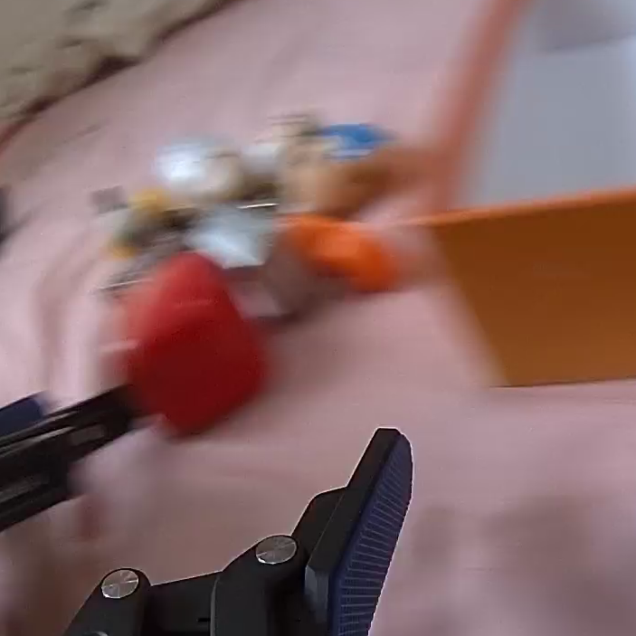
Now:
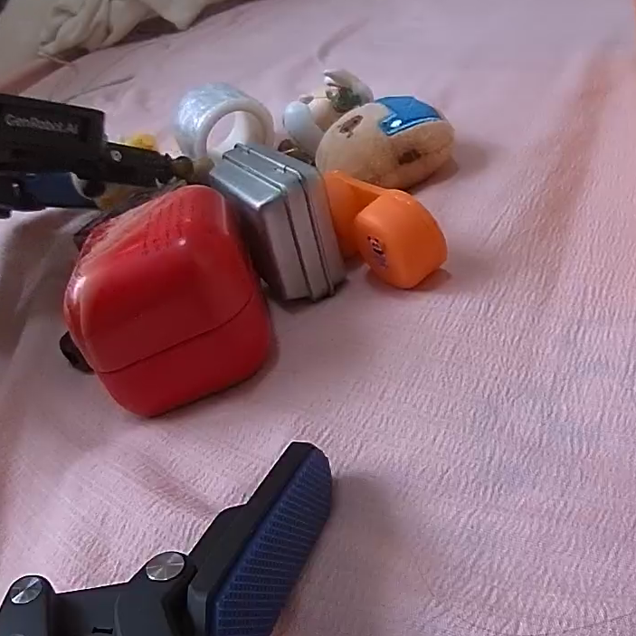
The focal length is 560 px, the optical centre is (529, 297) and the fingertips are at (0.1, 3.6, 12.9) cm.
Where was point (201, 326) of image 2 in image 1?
[215, 365]
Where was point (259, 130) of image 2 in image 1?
[229, 173]
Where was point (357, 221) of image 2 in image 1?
[322, 253]
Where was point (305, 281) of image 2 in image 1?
[286, 305]
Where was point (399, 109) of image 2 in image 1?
[350, 135]
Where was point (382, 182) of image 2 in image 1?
[339, 202]
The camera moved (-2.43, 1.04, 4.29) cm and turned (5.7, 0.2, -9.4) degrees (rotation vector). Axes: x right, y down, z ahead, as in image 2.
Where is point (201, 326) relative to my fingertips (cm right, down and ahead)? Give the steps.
In image 1: (215, 365)
Lens distortion: too large to triangulate
Depth ≈ 12.1 cm
Right of the camera ≈ -8.1 cm
Down from the camera ≈ 0.7 cm
Offset = (right, down, depth) - fingertips = (-8.1, 0.7, 12.1) - (0.1, 3.6, 12.9) = (-8.2, -2.9, -0.8) cm
Would the fingertips close on that exact spot? no
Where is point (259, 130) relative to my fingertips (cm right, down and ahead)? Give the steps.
In image 1: (229, 173)
Lens distortion: too large to triangulate
Depth ≈ 23.6 cm
Right of the camera ≈ -12.9 cm
Down from the camera ≈ -7.9 cm
Offset = (right, down, depth) - fingertips = (-12.9, -7.9, 23.6) - (0.1, 3.6, 12.9) = (-13.0, -11.5, 10.7) cm
Would the fingertips close on that exact spot? no
